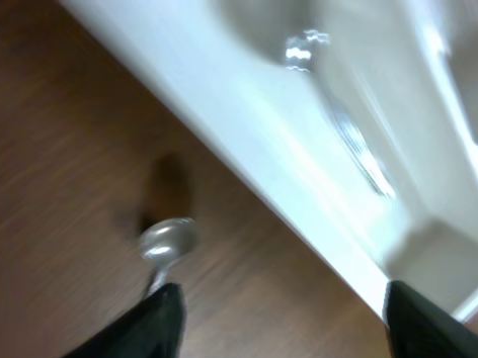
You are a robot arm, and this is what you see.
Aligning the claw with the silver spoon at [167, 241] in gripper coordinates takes 6.3 centimetres left and 3.3 centimetres down.
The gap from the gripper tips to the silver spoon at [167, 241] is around 10.2 centimetres.
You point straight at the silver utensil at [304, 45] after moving 0.9 centimetres right and 6.2 centimetres up.
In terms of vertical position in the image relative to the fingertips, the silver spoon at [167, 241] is further up.
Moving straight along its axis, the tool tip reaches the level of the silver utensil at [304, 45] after 10.7 centimetres.
